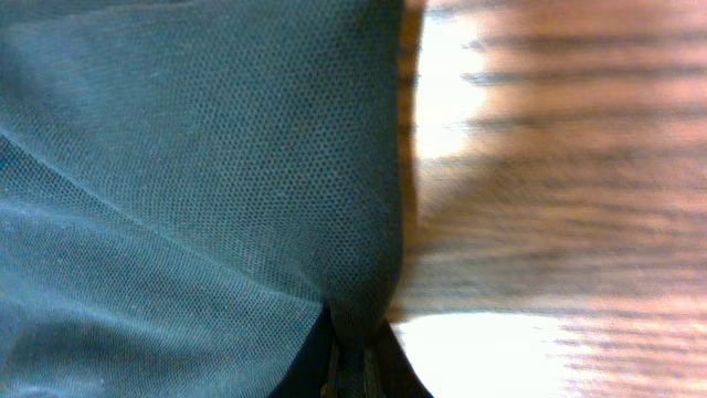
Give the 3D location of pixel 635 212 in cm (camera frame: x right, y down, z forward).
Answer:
(5.6, 0.3, 6.9)

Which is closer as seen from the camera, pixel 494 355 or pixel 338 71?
pixel 338 71

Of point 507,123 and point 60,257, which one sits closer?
point 507,123

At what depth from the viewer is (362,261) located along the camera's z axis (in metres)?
0.079

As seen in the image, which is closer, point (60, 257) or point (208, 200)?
point (208, 200)

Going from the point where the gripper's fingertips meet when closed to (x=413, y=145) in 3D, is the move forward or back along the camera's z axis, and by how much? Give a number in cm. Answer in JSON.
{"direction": "back", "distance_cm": 1.7}

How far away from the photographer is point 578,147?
0.067 metres

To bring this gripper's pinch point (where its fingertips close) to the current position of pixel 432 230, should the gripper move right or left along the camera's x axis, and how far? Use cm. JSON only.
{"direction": "right", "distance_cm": 2.0}

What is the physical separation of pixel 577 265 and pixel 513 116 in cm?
3.6

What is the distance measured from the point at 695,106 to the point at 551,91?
0.022m

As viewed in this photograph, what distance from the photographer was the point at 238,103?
0.071 metres

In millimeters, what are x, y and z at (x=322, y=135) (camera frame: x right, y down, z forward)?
(-6, -12, 70)

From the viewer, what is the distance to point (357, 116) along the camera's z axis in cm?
6.9

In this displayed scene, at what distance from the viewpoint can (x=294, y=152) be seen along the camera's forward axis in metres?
0.072

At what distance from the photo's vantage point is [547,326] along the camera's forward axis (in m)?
0.085

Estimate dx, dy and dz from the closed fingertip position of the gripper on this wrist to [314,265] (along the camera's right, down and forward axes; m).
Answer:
(-0.008, -0.019, -0.013)

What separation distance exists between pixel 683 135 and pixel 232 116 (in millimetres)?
82

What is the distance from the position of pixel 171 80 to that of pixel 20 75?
4.6 cm

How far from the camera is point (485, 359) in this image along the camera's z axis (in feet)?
0.313

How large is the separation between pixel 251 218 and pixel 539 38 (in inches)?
2.63

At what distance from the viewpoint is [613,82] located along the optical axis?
0.061m

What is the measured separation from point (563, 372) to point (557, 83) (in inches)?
2.80

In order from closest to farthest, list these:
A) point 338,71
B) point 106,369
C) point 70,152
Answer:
point 338,71, point 70,152, point 106,369

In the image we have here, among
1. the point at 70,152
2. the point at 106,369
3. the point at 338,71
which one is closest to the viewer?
the point at 338,71

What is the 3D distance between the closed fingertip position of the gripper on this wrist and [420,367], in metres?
0.027

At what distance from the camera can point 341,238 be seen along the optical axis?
7.7cm

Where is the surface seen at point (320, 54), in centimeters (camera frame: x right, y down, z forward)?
(-0.5, -2.6, 6.4)
